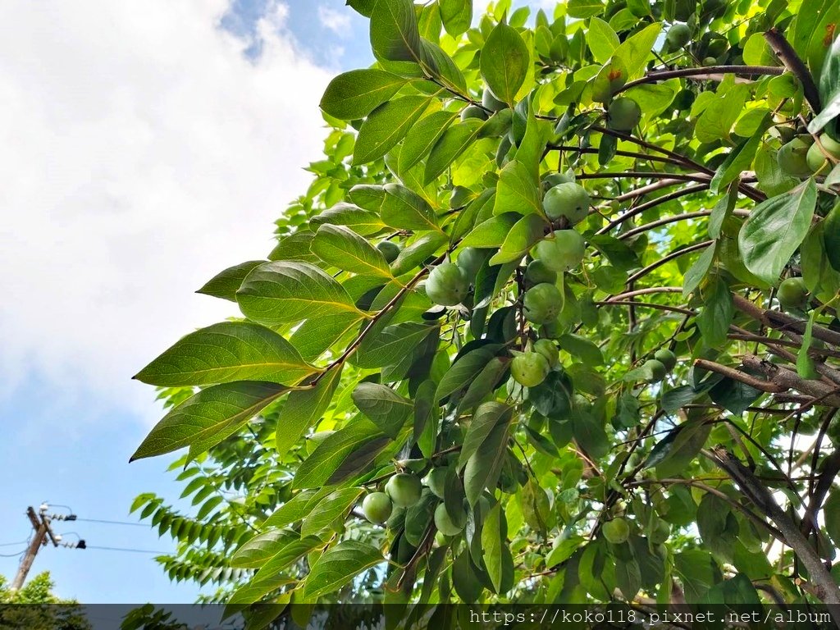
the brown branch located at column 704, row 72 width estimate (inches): 0.3
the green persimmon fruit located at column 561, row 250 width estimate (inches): 1.7
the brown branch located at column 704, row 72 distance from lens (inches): 30.2
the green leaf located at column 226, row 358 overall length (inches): 5.7
